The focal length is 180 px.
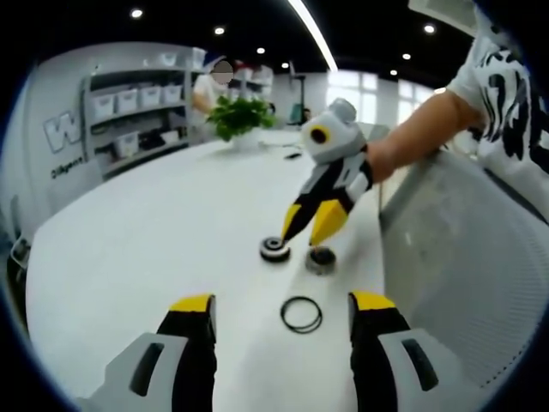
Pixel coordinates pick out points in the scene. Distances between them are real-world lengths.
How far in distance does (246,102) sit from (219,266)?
799mm

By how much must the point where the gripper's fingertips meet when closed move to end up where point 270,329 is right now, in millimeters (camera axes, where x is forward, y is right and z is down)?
(45, -12, 63)

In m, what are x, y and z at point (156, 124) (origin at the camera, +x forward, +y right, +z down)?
(2.060, -1.847, -1.312)

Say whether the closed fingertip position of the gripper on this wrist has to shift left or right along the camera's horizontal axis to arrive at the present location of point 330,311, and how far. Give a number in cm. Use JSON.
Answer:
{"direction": "right", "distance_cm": 5.4}

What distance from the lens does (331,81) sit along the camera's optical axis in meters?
3.869

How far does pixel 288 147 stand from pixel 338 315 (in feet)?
3.170

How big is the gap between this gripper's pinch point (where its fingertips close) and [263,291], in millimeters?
99

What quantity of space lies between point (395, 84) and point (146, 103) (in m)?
5.303

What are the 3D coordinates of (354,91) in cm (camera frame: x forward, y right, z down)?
(374.5, 198.7, -314.9)

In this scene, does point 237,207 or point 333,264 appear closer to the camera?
point 333,264

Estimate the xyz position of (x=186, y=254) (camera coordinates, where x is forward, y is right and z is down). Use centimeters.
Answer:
(25.4, -14.5, 6.8)

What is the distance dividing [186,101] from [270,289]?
257.6 centimetres

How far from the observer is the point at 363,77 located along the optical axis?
347.6 centimetres

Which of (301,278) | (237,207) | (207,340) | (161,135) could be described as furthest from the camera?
(161,135)

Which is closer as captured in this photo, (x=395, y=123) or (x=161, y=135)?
(x=161, y=135)

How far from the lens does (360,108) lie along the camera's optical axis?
12.696ft

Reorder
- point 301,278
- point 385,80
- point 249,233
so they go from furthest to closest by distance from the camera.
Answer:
1. point 385,80
2. point 249,233
3. point 301,278

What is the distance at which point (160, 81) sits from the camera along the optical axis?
1683 mm

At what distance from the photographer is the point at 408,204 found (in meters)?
0.299

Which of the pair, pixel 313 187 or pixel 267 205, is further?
pixel 267 205

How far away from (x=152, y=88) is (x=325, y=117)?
2.318 meters

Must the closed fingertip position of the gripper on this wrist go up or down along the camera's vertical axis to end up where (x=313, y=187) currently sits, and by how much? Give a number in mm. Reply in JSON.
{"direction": "up", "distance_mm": 89}

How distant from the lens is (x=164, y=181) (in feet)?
1.820

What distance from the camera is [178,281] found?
20.7 cm

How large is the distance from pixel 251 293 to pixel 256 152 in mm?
787

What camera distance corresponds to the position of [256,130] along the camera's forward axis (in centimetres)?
85.4

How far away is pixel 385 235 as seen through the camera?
13.20 inches
